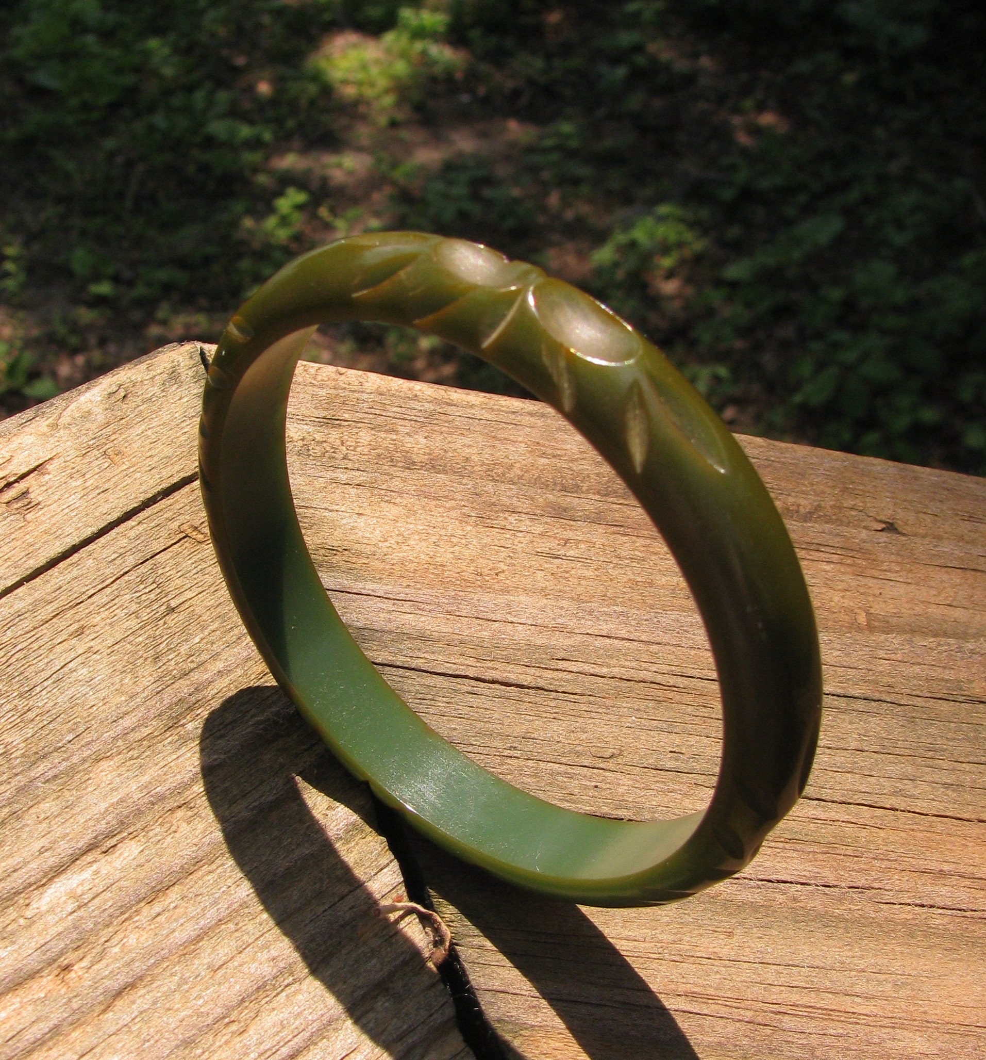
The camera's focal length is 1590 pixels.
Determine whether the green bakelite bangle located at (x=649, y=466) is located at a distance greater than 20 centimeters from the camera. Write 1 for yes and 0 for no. 0
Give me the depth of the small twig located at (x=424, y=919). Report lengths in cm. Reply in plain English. The depth is 18.1 centimeters.
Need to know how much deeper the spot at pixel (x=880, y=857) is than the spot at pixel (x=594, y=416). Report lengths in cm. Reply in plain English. About 4.9 centimeters.
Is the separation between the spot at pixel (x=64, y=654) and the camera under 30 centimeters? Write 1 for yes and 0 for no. 1
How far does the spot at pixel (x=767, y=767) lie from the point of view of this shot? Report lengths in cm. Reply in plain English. Somewhere near 15.3 centimeters.
